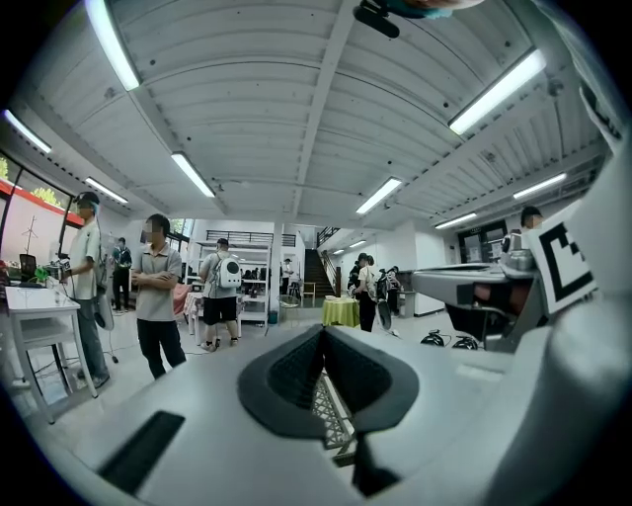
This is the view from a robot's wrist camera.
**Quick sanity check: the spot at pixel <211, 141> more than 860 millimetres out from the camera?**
yep

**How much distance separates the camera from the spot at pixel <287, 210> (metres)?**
roughly 3.824 metres

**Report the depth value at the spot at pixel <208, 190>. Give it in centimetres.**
roughly 211.5 centimetres

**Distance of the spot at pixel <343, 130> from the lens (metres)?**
roughly 1.539 metres

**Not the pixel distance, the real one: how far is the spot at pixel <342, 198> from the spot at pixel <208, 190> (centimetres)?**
roughly 263.5 centimetres

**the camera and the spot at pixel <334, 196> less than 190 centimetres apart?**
nope

